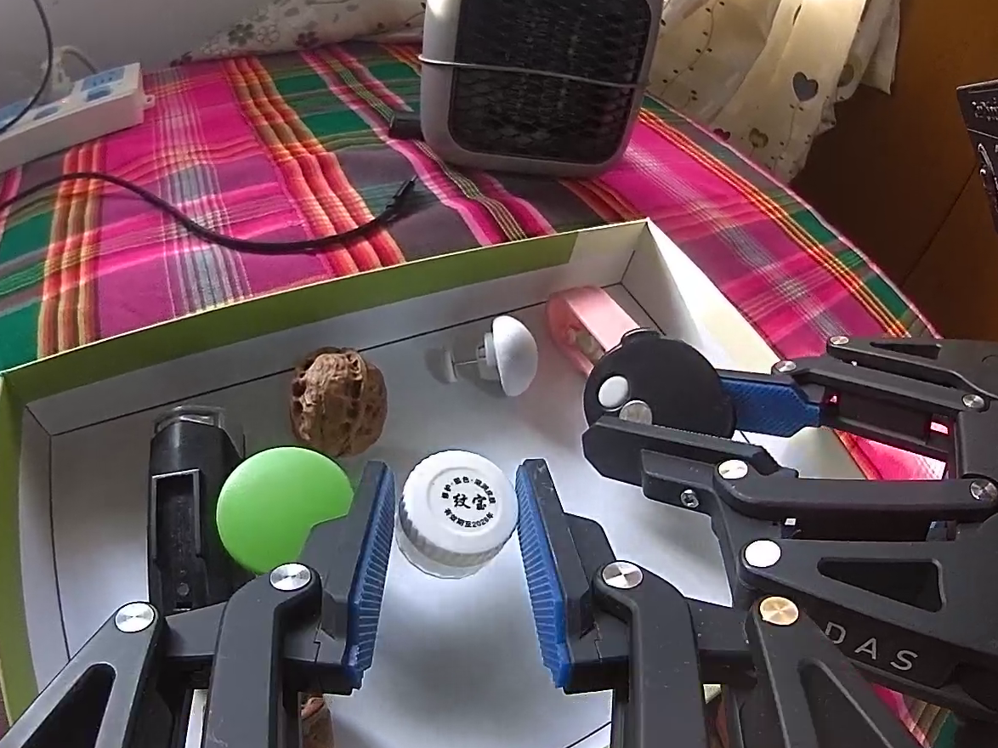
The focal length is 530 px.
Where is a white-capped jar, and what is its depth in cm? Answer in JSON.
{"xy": [451, 512], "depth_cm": 10.9}
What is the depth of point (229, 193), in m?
0.237
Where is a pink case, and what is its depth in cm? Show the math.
Position in the image: (587, 330)
Opposite edges: (559, 346), (609, 296)
Apparent size = √((609 − 559)² + (346 − 296)²) = 71 px
Actual size ≈ 2.5 cm
Distance from the camera = focal length × actual size / apparent size = 530 × 2.5 / 71 = 18.7 cm
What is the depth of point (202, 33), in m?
0.381
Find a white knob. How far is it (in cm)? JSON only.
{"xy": [508, 342], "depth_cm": 16.0}
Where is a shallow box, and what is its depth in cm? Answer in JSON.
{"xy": [28, 444], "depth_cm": 11.9}
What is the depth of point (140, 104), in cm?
28.4
